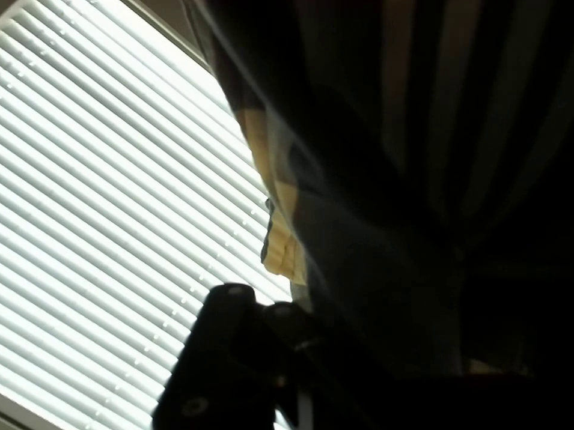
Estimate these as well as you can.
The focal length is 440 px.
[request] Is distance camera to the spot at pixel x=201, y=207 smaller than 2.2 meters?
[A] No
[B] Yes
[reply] [B]
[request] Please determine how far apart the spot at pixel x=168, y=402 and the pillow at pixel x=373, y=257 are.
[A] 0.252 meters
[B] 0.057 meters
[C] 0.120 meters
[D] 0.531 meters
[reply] [B]
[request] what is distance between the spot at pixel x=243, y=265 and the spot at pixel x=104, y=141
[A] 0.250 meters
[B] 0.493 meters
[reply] [B]
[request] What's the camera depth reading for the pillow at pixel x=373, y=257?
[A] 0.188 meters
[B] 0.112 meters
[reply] [B]
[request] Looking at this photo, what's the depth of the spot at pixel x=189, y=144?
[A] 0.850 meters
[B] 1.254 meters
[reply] [B]
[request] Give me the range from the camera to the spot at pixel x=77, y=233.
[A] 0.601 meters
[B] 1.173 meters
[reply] [B]
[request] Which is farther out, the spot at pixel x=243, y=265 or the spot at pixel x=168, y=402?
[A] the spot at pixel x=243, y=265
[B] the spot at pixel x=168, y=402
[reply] [A]
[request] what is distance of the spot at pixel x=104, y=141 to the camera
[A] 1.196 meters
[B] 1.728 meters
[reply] [A]
